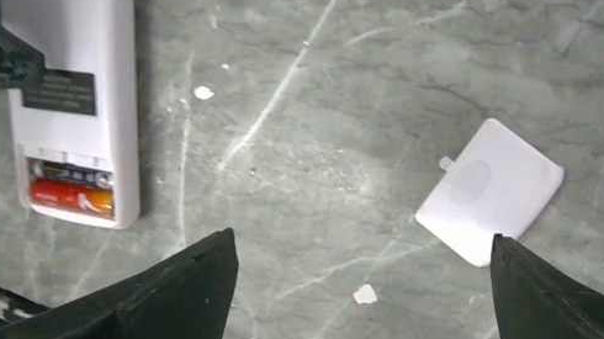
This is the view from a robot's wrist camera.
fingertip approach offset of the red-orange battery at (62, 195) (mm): 59
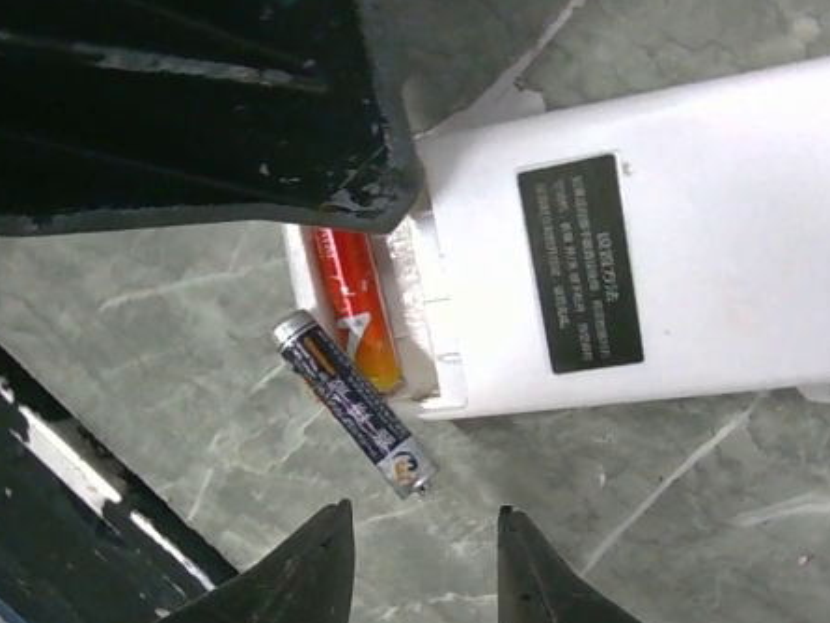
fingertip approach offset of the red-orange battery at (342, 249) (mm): 47
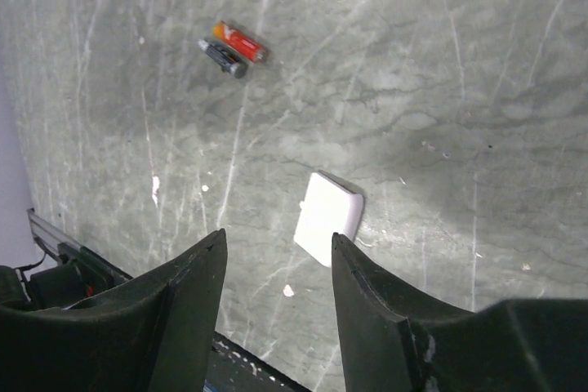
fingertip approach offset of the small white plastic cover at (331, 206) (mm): 41
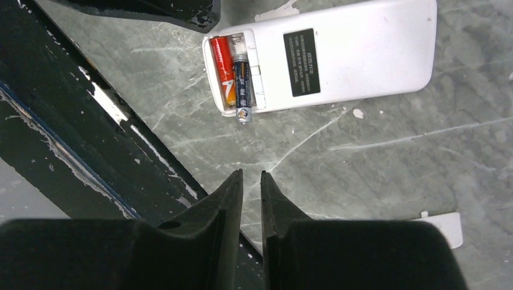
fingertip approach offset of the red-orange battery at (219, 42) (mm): 66
